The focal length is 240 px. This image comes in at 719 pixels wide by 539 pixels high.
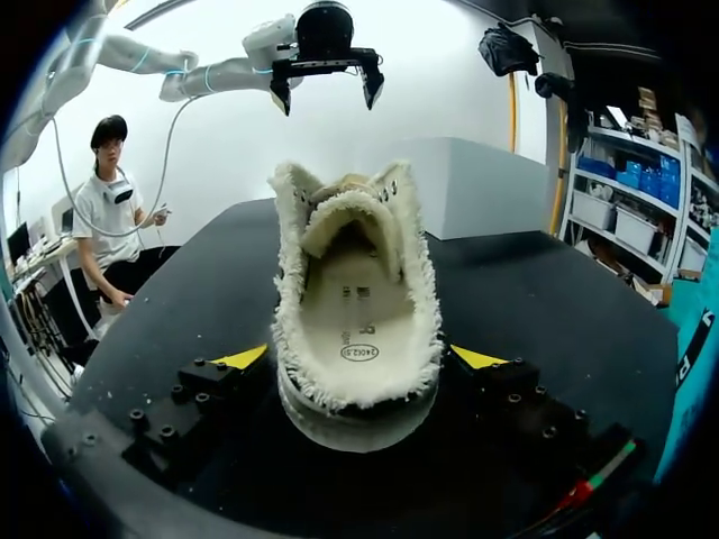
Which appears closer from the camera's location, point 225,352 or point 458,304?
point 225,352

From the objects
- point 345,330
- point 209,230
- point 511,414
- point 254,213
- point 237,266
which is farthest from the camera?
point 254,213

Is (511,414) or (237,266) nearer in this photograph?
(511,414)

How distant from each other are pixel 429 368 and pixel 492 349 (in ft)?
0.289

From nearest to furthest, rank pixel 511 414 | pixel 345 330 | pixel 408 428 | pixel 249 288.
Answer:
1. pixel 511 414
2. pixel 408 428
3. pixel 345 330
4. pixel 249 288

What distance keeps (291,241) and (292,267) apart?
0.046 ft

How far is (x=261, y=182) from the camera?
1.292 metres

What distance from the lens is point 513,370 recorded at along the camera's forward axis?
0.065 m

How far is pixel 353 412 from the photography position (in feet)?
0.208

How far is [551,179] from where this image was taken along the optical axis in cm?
144.6

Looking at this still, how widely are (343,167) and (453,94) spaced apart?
93.8 cm

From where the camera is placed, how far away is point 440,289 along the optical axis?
0.199m

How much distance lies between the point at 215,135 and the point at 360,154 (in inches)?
36.47

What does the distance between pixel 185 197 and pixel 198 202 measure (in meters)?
0.109

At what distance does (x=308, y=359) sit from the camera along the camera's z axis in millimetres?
75

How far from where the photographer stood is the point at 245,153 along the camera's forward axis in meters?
1.168

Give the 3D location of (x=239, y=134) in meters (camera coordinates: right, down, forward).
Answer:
(-0.719, -0.787, 1.098)

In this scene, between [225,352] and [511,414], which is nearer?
[511,414]

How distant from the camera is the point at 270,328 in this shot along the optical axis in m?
0.150

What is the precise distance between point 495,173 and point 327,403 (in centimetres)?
35.6

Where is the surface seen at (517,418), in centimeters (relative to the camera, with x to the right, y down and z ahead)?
(4.6, 4.5, 4.7)

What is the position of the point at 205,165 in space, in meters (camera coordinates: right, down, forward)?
(-0.973, -0.632, 1.132)

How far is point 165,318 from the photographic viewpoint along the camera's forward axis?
0.147 meters
